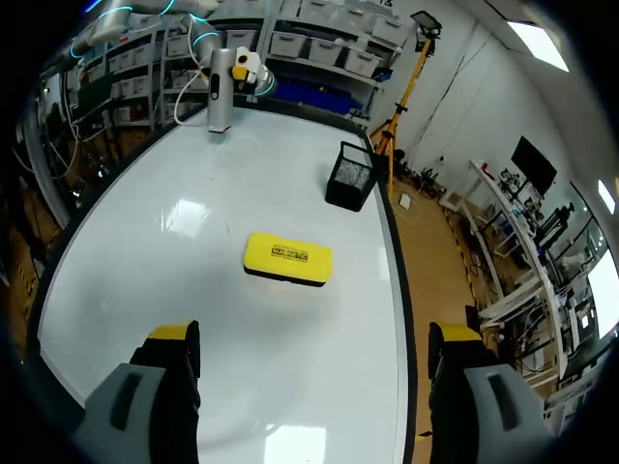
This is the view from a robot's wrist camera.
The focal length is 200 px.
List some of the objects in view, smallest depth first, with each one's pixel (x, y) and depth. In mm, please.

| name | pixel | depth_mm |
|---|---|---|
| yellow whiteboard eraser | [266, 255] | 250 |
| black mesh pen holder | [353, 177] | 327 |
| blue storage bin | [285, 91] | 1482 |
| blue storage bin | [334, 101] | 1524 |
| yellow tripod | [384, 139] | 1627 |

